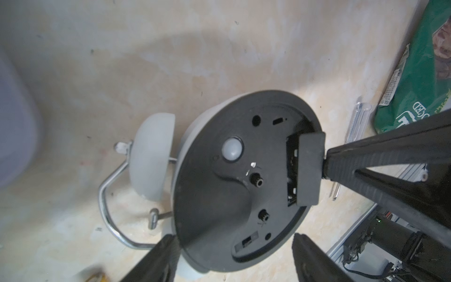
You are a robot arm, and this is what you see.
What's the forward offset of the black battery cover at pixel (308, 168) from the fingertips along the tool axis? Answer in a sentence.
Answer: The gripper's remaining advance to be level with the black battery cover is 0.8 inches.
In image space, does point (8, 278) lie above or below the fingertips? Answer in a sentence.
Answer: Point (8, 278) appears below the fingertips in the shot.
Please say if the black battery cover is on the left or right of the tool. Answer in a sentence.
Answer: Measured against the claw, the black battery cover lies right.
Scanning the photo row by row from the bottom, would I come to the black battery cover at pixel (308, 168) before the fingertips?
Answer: No.
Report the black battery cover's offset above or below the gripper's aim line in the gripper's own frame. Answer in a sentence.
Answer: The gripper-frame vertical offset from the gripper line to the black battery cover comes out to 1.3 inches up.
